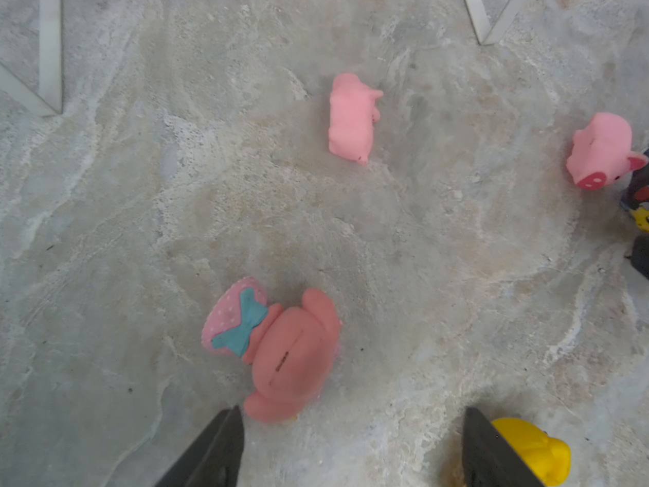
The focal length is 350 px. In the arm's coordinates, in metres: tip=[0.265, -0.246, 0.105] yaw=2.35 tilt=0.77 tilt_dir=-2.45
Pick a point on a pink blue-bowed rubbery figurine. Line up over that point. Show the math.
Pink blue-bowed rubbery figurine: pixel (292, 355)
Going straight down, the gripper lands at: (335, 381)
Error right in the image ≈ -0.021 m
Error up in the image ≈ 0.014 m
Image right, in the arm's axes = (cos(yaw), sin(yaw)) = (cos(2.35), sin(2.35)) = (-0.703, 0.711)
Image up, in the arm's axes = (-sin(yaw), cos(yaw)) = (-0.711, -0.703)
Move = error right * image right + error up * image up = -0.021 * (-0.703, 0.711) + 0.014 * (-0.711, -0.703) = (0.005, -0.025) m
Target = tip + move = (0.265, -0.246) + (0.005, -0.025) = (0.270, -0.271) m
Length of the move = sqrt(0.005^2 + (-0.025)^2) = 0.025 m
Already lined up (within 0.02 m)? 0.025 >= 0.02, so no
